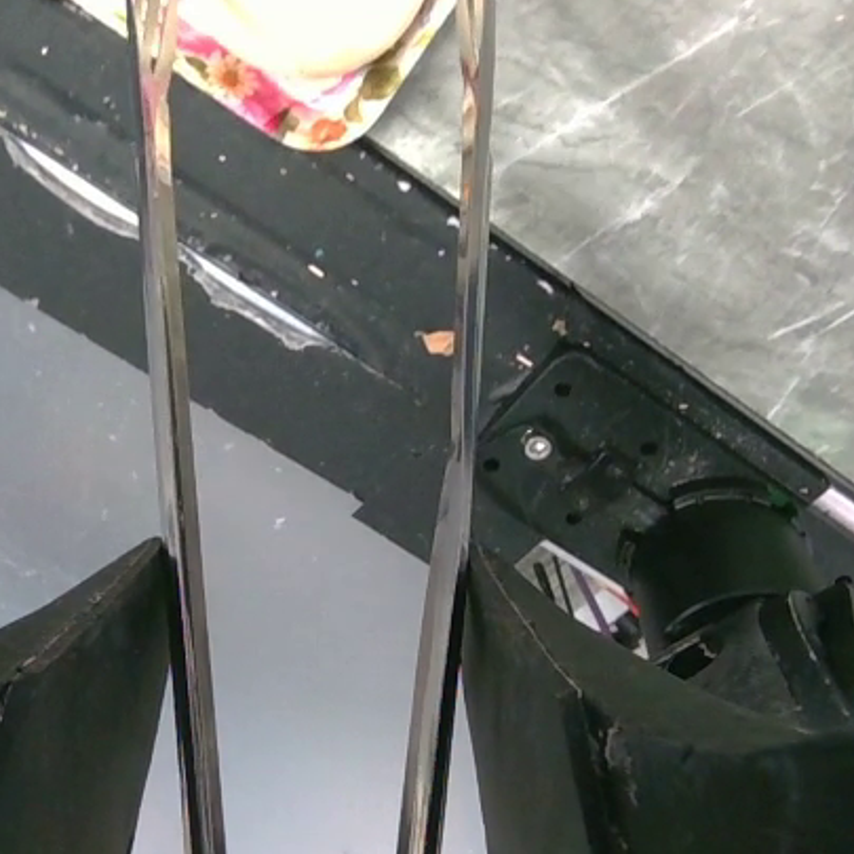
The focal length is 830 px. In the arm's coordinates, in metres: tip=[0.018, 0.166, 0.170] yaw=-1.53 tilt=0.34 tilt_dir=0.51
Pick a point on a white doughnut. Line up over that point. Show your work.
White doughnut: at (298, 22)
Going straight down, the gripper lands at: (408, 251)
Error right in the image ≈ -0.029 m
Error up in the image ≈ 0.073 m
Image right, in the arm's axes = (cos(yaw), sin(yaw)) = (cos(-1.53), sin(-1.53)) = (0.041, -0.999)
Image up, in the arm's axes = (-sin(yaw), cos(yaw)) = (0.999, 0.041)
Move = error right × image right + error up × image up = -0.029 × (0.041, -0.999) + 0.073 × (0.999, 0.041) = (0.072, 0.032) m
Target = tip + move = (0.018, 0.166) + (0.072, 0.032) = (0.090, 0.198) m
Length of the move = √(0.072² + 0.032²) = 0.079 m
Lined up to begin with (within 0.02 m)? 0.079 ≥ 0.02, so no
